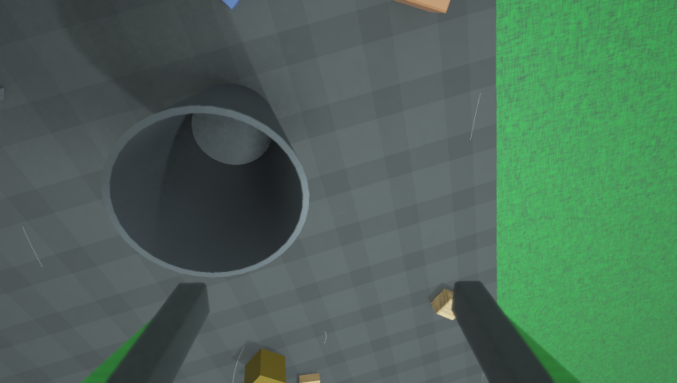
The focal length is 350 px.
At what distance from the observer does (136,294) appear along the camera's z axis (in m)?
0.31

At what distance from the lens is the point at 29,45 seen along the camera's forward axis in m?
0.21

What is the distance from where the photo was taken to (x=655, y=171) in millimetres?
1547

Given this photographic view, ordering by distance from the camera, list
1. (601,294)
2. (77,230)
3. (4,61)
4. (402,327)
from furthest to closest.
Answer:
(601,294)
(402,327)
(77,230)
(4,61)

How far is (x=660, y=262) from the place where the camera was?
6.146 feet

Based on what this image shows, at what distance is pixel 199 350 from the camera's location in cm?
35.5

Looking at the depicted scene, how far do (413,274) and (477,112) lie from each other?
17.1 centimetres

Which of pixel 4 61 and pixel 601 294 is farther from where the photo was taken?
pixel 601 294

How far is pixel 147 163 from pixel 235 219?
58 millimetres

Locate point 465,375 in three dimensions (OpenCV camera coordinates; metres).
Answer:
(0.169, 0.245, 0.462)

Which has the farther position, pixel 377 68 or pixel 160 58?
pixel 377 68

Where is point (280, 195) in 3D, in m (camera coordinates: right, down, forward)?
(-0.034, 0.002, 0.206)

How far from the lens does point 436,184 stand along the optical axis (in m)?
0.31

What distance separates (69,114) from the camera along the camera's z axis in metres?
0.23

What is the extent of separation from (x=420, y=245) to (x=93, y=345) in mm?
325

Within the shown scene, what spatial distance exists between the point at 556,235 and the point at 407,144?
5.515ft

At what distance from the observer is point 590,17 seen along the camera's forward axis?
116.4cm

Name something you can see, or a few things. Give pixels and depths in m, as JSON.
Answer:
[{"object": "block", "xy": [444, 304], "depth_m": 0.363}, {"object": "cup", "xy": [207, 184], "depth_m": 0.232}]
